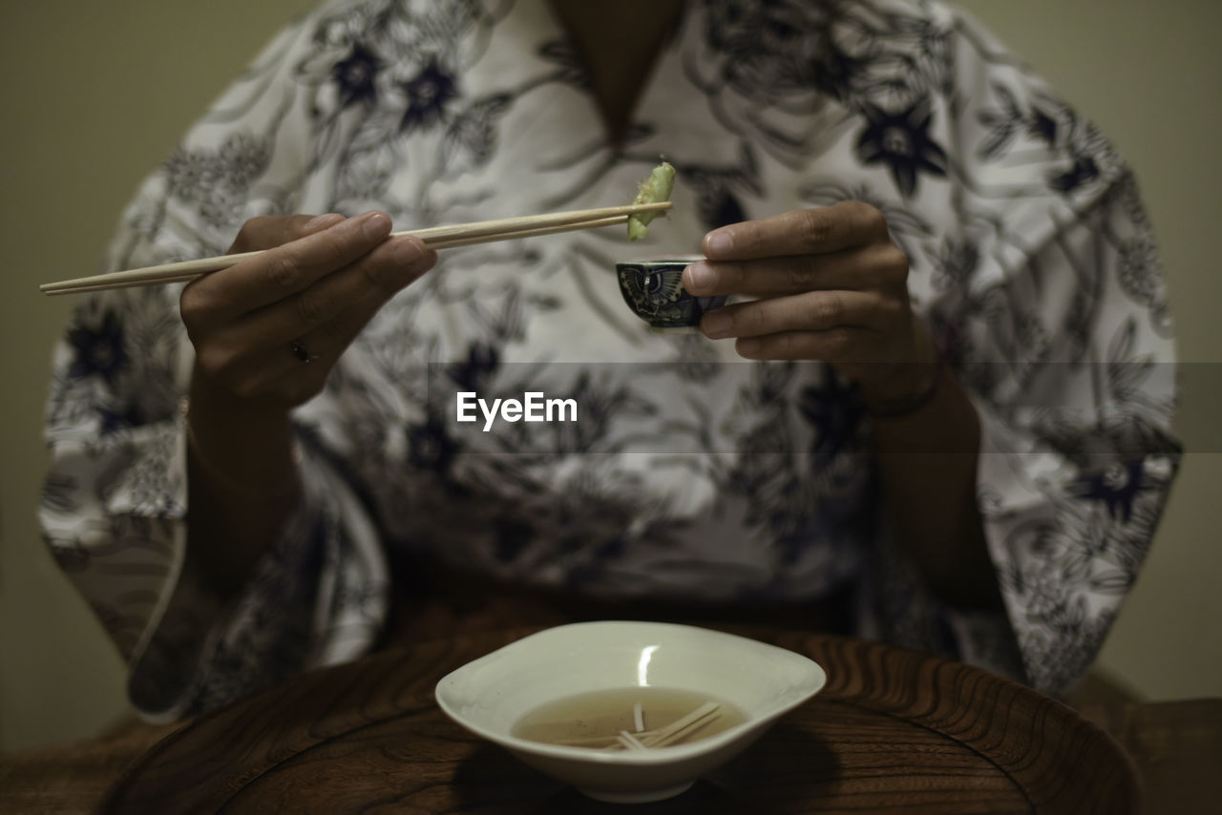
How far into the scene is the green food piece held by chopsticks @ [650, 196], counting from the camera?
Estimated at 470 millimetres.
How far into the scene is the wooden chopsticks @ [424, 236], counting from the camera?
Estimated at 420 millimetres.
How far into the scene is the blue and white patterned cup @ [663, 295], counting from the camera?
Estimated at 433 millimetres.
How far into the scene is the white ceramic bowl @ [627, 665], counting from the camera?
Estimated at 422 millimetres.
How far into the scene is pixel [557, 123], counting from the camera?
Estimated at 574 millimetres.
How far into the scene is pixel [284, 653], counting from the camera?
Estimated at 592 millimetres.
